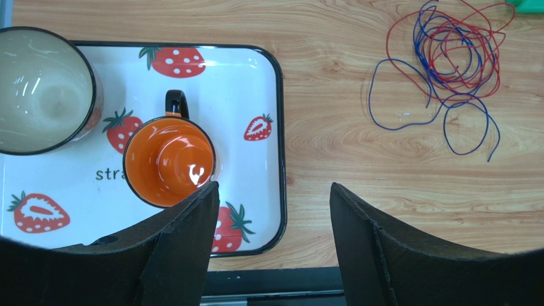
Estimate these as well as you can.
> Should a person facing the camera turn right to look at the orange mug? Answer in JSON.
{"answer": "yes"}
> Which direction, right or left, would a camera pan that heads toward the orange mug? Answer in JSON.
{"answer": "left"}
